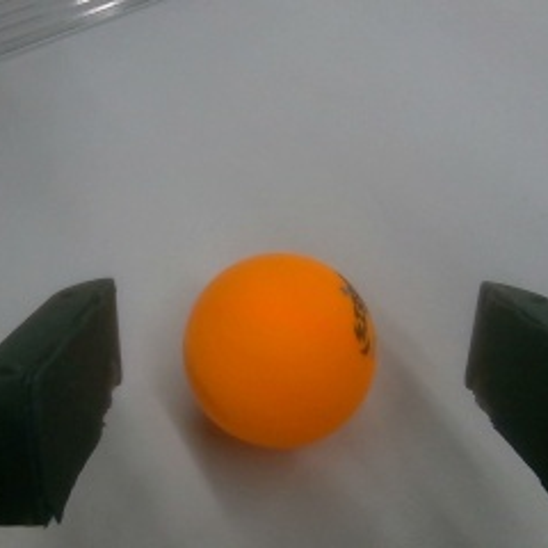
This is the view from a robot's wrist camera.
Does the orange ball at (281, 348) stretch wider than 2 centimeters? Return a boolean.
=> true
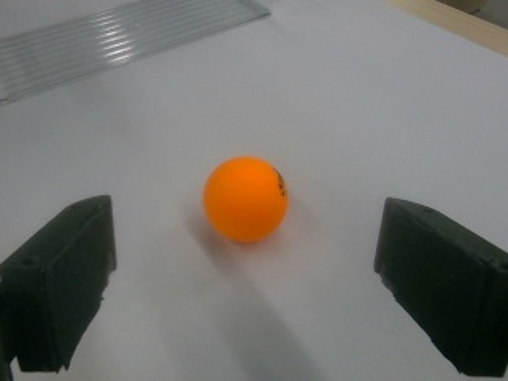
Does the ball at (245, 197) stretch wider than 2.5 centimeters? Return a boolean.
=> true
